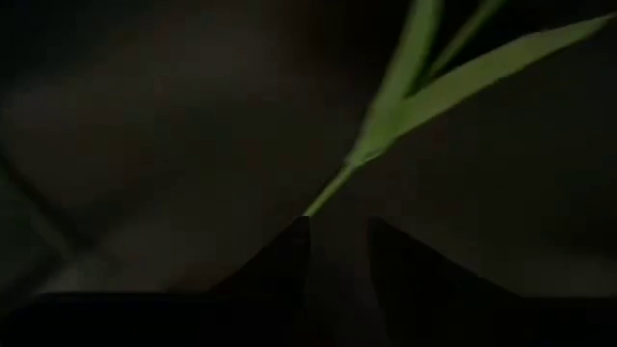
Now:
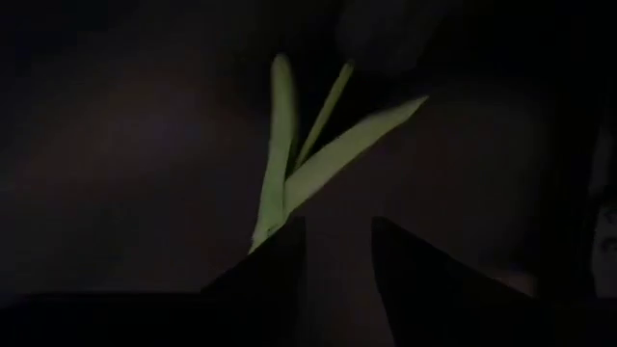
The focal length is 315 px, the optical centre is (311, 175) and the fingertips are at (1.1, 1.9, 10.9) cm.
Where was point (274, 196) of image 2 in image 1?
[388, 114]
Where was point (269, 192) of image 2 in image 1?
[383, 108]
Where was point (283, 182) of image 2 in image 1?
[402, 101]
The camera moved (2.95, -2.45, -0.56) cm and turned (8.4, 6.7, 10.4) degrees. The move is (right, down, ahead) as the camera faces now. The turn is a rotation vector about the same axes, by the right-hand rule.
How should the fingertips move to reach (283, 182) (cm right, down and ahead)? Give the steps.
Match in image 1: (402, 101)
Lens distortion: small
With the camera's turn undone = (402, 101) rotated by (-8.4, -6.7, -10.4) degrees = (352, 138)
Parallax in x = 352 - 283 = 69 px
Pixels from centre = 352 - 311 = 41 px
Depth = (focal length × move right - pixels from centre × move ahead) / parallax = (315 × 2.95 - 41 × (-0.56)) / 69 = (929.25 - (-22.96)) / 69 = 952.21 / 69 = 13.8 cm
Right of the camera = (x - centre x) × depth / focal length = (283 - 311) × 13.8 / 315 = -1.2 cm
Down from the camera = (y - centre y) × depth / focal length = (182 - 175) × 13.8 / 315 = 0.3 cm
Offset = (right, down, depth) - fingertips = (-1.2, 0.3, 13.8) - (1.1, 1.9, 10.9) = (-2.3, -1.6, 2.9) cm
Would the fingertips close on that exact spot? no
